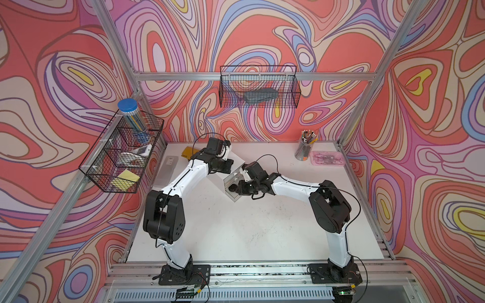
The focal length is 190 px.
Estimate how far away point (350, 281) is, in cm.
73.1
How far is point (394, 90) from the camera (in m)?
0.827
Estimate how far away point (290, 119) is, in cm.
114.0
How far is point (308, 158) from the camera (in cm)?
114.0
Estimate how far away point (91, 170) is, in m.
0.629
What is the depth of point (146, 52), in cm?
84.0
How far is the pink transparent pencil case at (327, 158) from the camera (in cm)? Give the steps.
True size ≈ 21.7 cm
Opposite edges: (309, 158), (345, 158)
Size in the image = 345 − 309 = 36 px
Depth = focal length × true size ÷ size in the image = 190 × 21.7 ÷ 36 = 114.5 cm
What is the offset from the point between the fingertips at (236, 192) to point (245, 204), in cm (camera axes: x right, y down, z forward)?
4.7, 6.9, 3.4
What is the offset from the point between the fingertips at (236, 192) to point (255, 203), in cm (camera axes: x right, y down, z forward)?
9.4, 6.4, 3.0
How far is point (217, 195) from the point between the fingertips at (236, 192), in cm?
12.2
